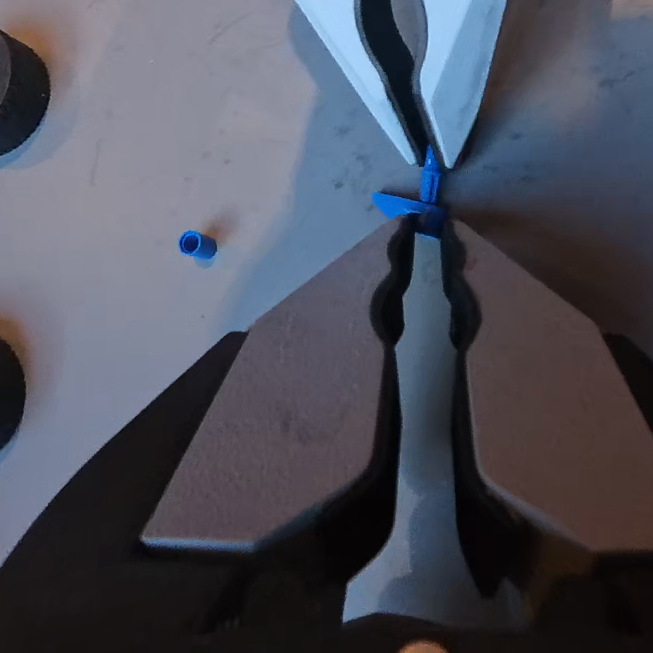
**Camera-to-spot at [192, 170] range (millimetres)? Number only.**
184

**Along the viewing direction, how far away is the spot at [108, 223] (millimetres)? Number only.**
194

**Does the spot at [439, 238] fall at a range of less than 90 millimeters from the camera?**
No.

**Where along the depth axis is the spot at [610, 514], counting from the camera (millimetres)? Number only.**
64

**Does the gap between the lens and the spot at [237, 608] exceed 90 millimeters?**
No.

